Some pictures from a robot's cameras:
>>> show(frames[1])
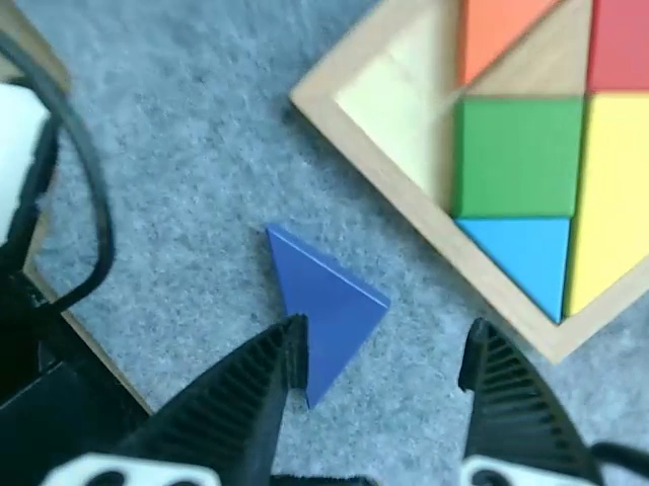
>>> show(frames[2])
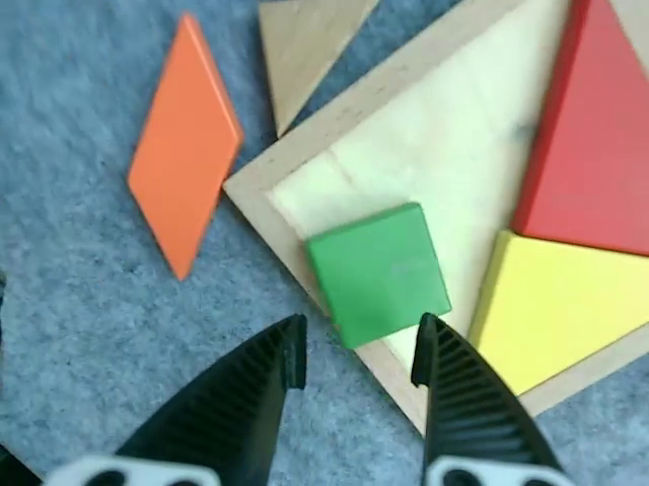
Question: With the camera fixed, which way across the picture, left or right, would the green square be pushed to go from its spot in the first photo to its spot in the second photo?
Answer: left

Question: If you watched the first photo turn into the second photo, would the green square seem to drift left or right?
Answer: left

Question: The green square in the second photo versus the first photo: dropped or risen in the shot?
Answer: dropped

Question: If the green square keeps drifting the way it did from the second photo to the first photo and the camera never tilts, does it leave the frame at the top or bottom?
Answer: top

